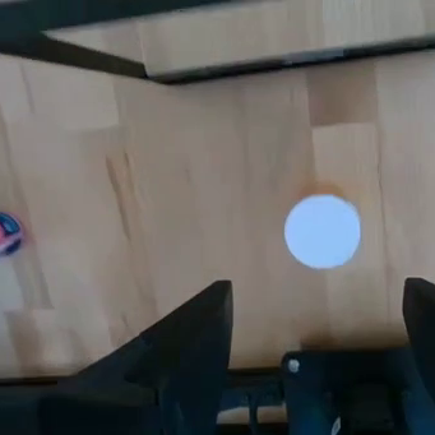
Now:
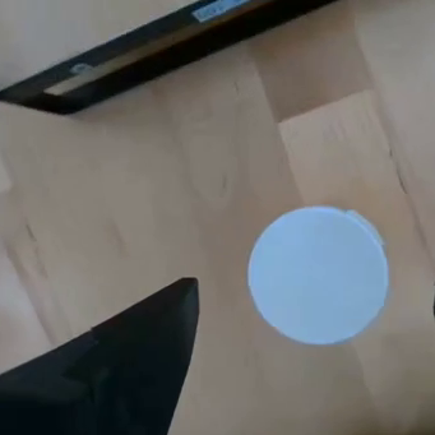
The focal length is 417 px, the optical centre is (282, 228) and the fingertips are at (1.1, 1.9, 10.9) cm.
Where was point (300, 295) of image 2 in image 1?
[312, 244]
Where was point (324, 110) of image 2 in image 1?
[344, 127]
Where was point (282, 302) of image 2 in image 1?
[302, 246]
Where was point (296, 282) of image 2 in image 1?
[311, 237]
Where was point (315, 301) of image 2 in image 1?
[319, 248]
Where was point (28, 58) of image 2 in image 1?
[175, 59]
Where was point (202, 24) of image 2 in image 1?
[284, 64]
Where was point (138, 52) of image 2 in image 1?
[238, 68]
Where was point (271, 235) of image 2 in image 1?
[301, 211]
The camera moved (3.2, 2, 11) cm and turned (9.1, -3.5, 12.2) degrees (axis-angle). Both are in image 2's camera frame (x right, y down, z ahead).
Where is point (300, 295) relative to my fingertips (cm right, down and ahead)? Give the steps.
Match in image 1: (312, 244)
Lens distortion: small
Corrected for the turn = (312, 244) rotated by (-9.1, 3.5, -12.2) degrees = (348, 301)
Disparity in x = 348 − 300 = 48 px
Pixels from centre = 348 − 282 = 66 px
Depth = (focal length × move right − pixels from centre × move ahead) / disparity = (417 × 3.2 − 66 × 11) / 48 = (1334.4 − 726) / 48 = 608.4 / 48 = 12.7 cm
Right of the camera = (x − centre x) × depth / focal length = (300 − 282) × 12.7 / 417 = 0.5 cm
Down from the camera = (y − centre y) × depth / focal length = (295 − 228) × 12.7 / 417 = 2.0 cm
From the fingertips = (right, down, depth) − fingertips = (0.5, 2.0, 12.7) − (1.1, 1.9, 10.9) = (-0.6, 0.1, 1.8) cm
Would closing now pinch that exact spot? no
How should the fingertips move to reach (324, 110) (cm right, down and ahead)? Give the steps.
Match in image 1: (344, 127)
Lens distortion: small
Corrected for the turn = (344, 127) rotated by (-9.1, 3.5, -12.2) degrees = (353, 181)
Disparity in y = 181 − 110 = 71 px
Pixels from centre = 181 − 228 = -47 px
Depth = (focal length × move down − pixels from centre × move ahead) / disparity = (417 × 2 − (-47) × 11) / 71 = (834 − (-517)) / 71 = 1351 / 71 = 19.0 cm
Right of the camera = (x − centre x) × depth / focal length = (324 − 282) × 19.0 / 417 = 1.9 cm
Down from the camera = (y − centre y) × depth / focal length = (110 − 228) × 19.0 / 417 = -5.4 cm
From the fingertips = (right, down, depth) − fingertips = (1.9, -5.4, 19.0) − (1.1, 1.9, 10.9) = (0.8, -7.3, 8.1) cm
Would closing now pinch that exact spot? no
